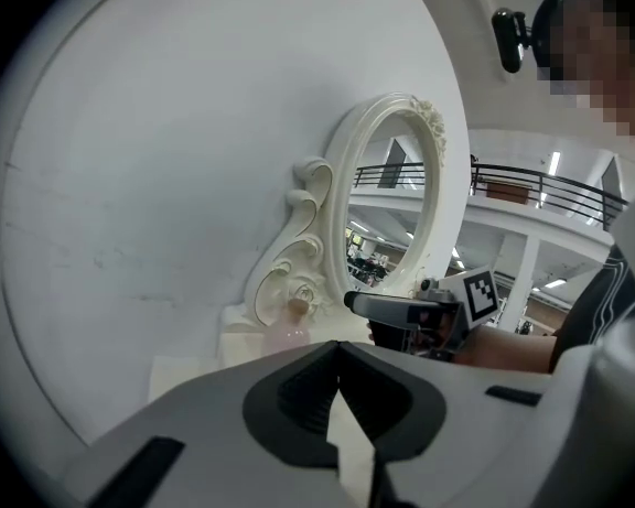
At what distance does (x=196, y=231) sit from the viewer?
22.8cm

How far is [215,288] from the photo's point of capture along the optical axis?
0.857ft

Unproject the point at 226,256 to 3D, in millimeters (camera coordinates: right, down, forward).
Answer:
(-151, 3, 262)

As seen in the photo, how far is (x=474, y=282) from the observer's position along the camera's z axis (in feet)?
0.47

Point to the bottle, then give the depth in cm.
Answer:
(289, 333), 25.0 cm

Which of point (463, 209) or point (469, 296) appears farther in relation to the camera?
point (463, 209)

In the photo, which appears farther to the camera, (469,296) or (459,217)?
(459,217)

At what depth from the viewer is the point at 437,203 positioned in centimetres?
54.9

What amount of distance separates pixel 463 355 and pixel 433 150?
0.64 meters

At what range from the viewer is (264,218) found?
0.920ft

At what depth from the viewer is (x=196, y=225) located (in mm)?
226

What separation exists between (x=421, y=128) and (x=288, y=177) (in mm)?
495

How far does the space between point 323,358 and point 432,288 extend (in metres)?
0.20

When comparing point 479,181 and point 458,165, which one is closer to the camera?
point 458,165

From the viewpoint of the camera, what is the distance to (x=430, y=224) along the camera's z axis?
1.881 ft

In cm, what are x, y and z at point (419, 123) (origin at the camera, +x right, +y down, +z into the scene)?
(31.1, -41.8, 39.4)

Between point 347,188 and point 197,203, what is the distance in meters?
0.25

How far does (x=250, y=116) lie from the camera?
0.718 ft
